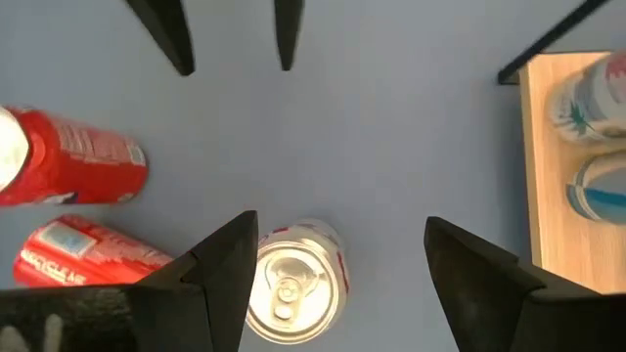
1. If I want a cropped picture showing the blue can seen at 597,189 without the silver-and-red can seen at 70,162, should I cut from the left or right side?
Left.
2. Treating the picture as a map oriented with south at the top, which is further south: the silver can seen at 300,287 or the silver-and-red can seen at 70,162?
The silver-and-red can.
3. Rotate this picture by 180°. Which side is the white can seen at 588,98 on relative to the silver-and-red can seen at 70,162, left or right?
Left.
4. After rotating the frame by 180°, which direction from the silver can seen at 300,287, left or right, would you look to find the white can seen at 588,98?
Left.
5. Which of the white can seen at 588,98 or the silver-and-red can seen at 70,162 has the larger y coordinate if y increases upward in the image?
The white can.
